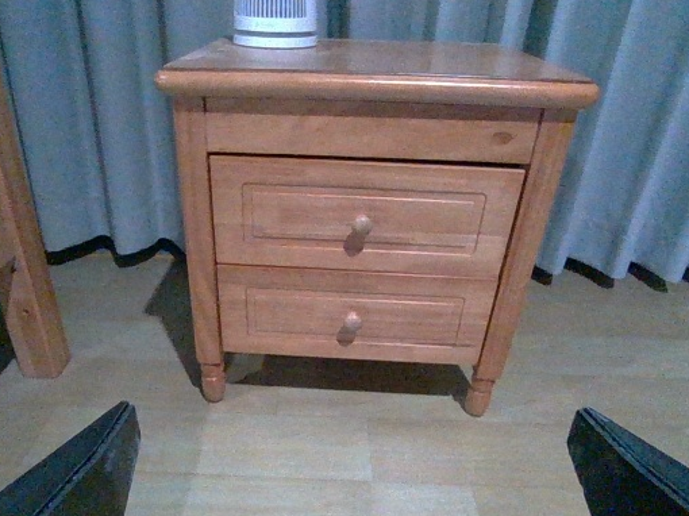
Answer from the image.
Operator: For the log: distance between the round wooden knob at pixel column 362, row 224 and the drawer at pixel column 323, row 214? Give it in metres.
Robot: Looks like 0.049 m.
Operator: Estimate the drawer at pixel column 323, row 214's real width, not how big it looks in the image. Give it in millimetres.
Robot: Around 132 mm across.
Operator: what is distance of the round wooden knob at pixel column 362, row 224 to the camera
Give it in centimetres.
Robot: Roughly 64.6 cm from the viewpoint.
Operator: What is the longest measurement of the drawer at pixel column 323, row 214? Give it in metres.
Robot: Somewhere around 0.356 m.
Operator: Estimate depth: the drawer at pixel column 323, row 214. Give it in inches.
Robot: 25.4 in.
